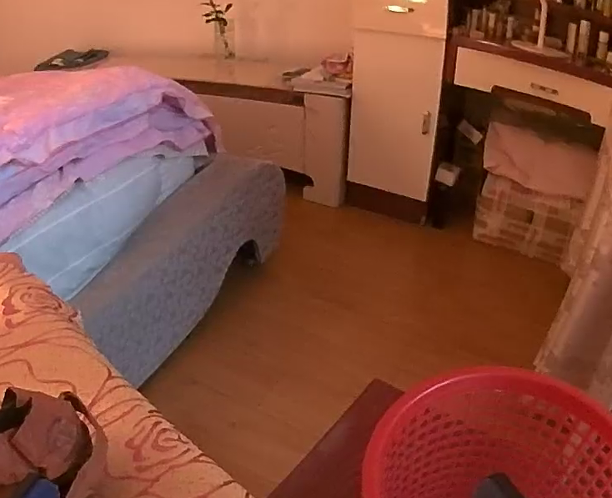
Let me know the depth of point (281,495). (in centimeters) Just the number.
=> 45.0
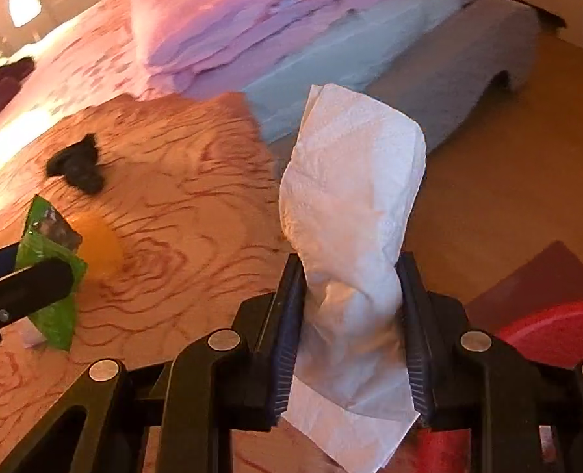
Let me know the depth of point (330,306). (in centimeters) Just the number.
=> 9.6
